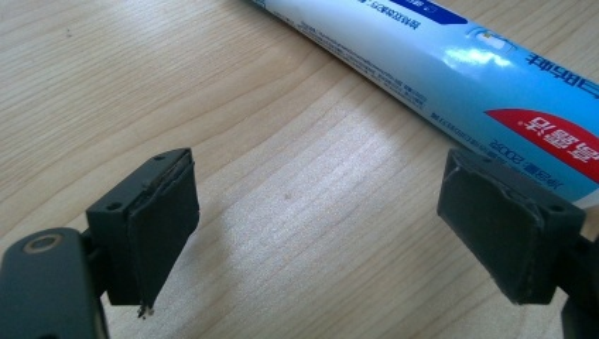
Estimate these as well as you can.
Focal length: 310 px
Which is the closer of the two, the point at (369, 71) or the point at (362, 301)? the point at (362, 301)
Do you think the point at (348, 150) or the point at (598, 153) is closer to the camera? the point at (598, 153)
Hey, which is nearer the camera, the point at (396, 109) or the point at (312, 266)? the point at (312, 266)
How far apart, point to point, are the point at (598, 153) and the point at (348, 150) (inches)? 3.0 inches
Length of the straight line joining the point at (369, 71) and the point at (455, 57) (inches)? 1.3 inches
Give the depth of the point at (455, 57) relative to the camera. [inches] 4.2 inches
